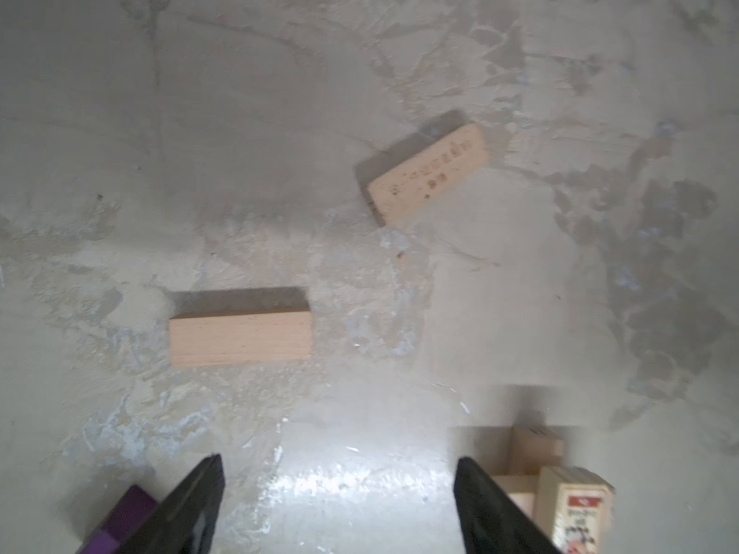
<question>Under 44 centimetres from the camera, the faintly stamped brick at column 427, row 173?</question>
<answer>Yes</answer>
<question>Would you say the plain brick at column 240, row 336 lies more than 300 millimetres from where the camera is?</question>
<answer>No</answer>
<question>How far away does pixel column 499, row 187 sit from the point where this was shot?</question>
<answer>20.8 centimetres</answer>
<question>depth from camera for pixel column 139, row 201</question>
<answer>16.1 centimetres</answer>
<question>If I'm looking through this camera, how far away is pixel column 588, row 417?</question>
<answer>23.2 centimetres</answer>
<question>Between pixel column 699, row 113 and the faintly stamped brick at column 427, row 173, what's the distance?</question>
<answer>21.2 centimetres</answer>
